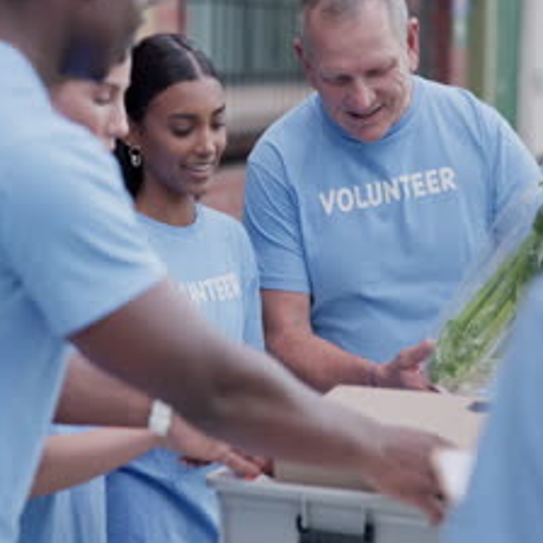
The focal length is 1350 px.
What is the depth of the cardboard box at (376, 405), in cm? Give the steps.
Edges: (275, 476), (483, 403)
Physical size ≈ 38.1 cm
Size in the image = sqrt((483 - 275)^2 + (476 - 403)^2) = 220 px
Distance from the camera = focal length * physical size / size in the image = 1350 * 38.1 / 220 = 233.8 cm
